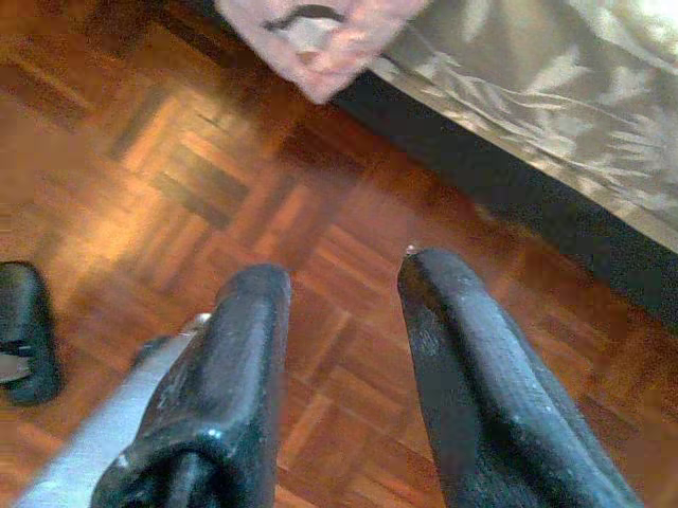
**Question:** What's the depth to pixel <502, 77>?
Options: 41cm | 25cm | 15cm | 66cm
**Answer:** 41cm

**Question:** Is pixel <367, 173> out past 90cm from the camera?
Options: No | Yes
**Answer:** No

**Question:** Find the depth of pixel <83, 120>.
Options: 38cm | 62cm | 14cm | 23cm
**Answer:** 62cm

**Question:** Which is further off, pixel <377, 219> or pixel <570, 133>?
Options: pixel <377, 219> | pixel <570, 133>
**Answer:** pixel <377, 219>

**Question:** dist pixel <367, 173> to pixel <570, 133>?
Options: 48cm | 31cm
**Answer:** 31cm

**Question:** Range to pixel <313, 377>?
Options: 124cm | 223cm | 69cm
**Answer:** 69cm

